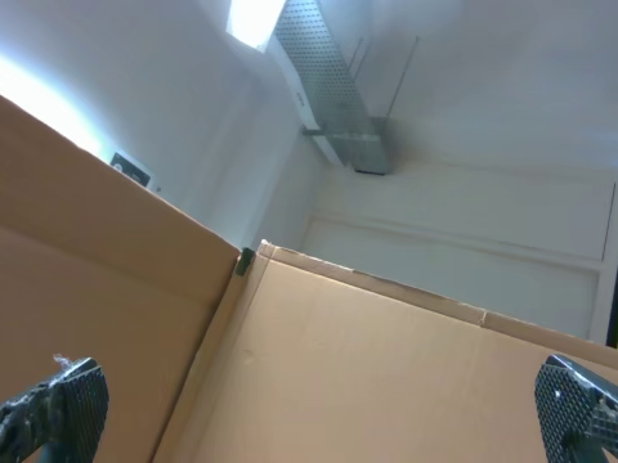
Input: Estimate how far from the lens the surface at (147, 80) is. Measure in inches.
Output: 96.1
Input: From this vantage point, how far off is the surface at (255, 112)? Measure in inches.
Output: 121.4
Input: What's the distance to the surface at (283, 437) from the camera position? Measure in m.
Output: 0.827
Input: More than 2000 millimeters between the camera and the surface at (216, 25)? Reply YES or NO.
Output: YES
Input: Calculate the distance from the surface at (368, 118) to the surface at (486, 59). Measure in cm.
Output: 78.7
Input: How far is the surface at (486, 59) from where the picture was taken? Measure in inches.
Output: 85.5
